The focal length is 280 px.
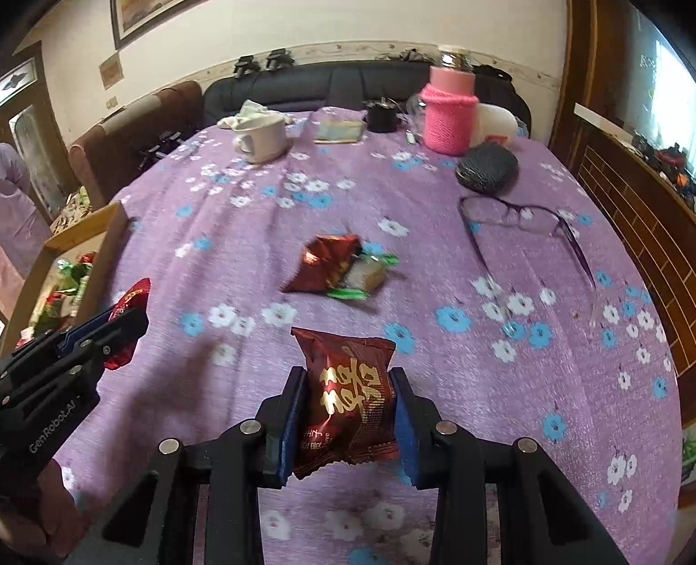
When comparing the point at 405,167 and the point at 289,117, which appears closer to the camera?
the point at 405,167

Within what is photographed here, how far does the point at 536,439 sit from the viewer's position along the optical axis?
12.8cm

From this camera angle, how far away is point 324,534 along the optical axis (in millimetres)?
103

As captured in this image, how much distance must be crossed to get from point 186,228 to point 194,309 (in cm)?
13.5

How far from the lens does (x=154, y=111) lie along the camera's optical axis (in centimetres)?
105.7

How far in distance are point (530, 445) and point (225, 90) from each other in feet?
6.023

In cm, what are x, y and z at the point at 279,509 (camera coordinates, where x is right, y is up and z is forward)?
(-3.9, -12.7, 11.3)

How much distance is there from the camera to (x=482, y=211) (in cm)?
28.4

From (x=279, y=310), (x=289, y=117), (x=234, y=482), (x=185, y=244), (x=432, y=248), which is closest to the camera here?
(x=234, y=482)

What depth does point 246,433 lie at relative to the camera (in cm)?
6.9

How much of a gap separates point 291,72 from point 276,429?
1.657 m

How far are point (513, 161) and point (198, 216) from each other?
0.440 metres

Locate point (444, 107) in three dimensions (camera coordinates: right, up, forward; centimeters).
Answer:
(14.4, 26.6, 33.6)

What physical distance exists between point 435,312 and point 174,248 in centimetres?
27.8

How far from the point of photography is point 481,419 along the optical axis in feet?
0.472

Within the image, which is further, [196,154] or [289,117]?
[289,117]

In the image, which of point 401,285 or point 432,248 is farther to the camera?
point 432,248

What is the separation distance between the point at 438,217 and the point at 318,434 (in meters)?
0.249

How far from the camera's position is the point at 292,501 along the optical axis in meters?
0.117

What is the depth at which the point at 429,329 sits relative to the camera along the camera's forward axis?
0.191m

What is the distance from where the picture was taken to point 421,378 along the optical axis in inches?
6.55

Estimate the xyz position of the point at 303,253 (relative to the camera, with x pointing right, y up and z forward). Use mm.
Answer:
(-32, 21, 199)

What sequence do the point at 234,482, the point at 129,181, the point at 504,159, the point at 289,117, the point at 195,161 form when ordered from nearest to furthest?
the point at 234,482
the point at 504,159
the point at 195,161
the point at 289,117
the point at 129,181
